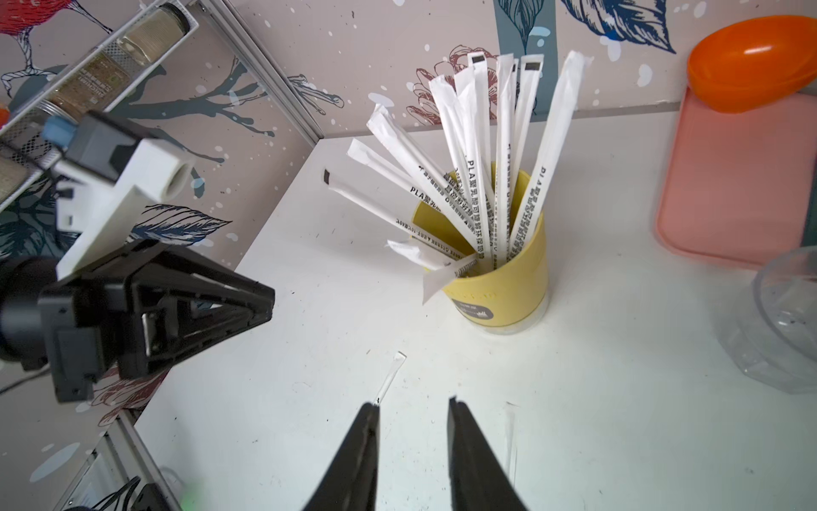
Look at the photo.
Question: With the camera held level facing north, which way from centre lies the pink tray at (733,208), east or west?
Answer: East.

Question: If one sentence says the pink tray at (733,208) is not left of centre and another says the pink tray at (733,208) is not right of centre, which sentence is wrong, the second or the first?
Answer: The second.

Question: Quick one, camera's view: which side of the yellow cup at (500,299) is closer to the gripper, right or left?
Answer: Left.

